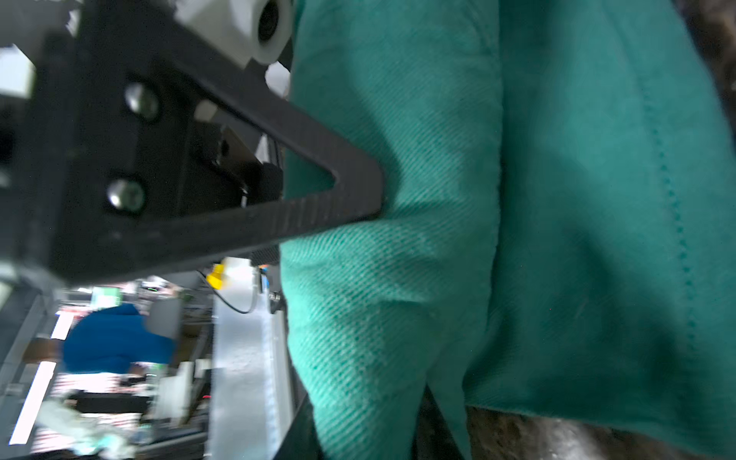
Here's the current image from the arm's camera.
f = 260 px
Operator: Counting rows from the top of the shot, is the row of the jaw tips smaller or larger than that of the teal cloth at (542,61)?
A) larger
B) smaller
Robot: A
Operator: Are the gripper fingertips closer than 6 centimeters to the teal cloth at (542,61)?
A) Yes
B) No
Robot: B
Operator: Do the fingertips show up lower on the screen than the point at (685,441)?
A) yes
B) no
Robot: B
